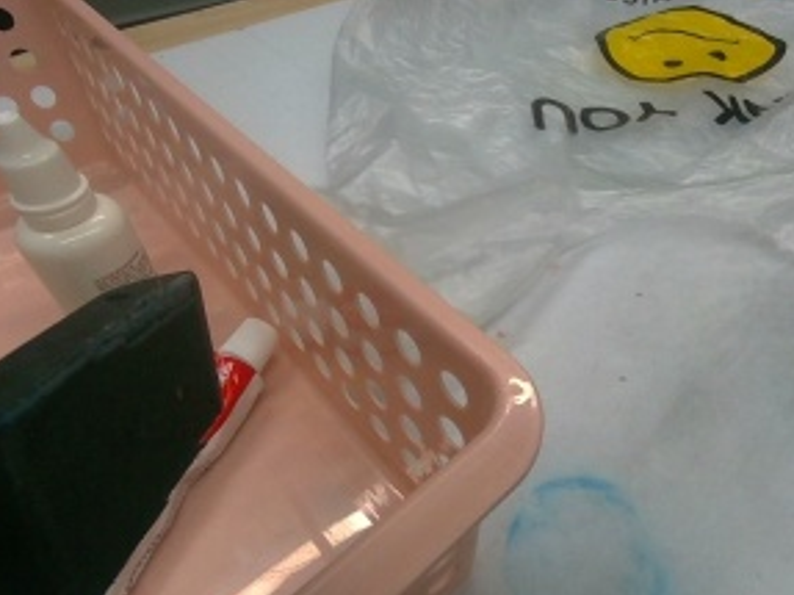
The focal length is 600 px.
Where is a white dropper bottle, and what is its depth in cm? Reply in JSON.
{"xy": [78, 242], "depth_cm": 17.6}
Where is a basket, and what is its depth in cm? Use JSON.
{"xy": [314, 552], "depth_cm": 16.8}
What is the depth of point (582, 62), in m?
0.359
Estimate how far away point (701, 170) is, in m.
0.294
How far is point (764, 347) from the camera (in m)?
0.224
